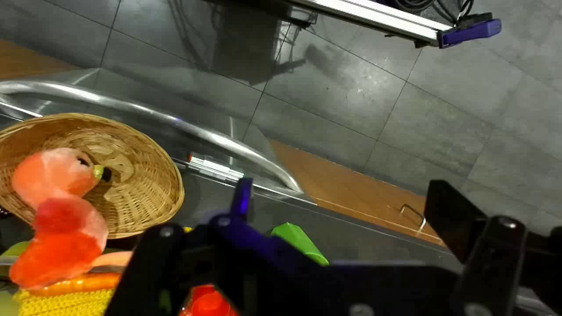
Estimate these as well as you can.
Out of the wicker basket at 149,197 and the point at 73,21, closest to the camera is the wicker basket at 149,197.
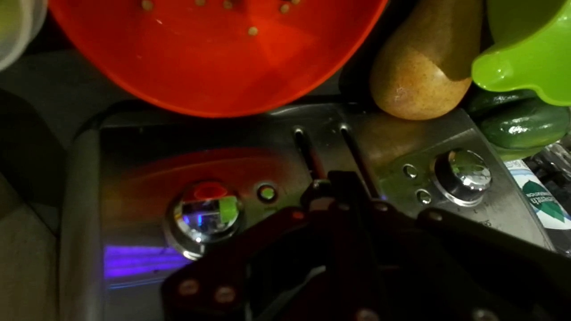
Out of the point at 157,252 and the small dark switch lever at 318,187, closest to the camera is the point at 157,252.
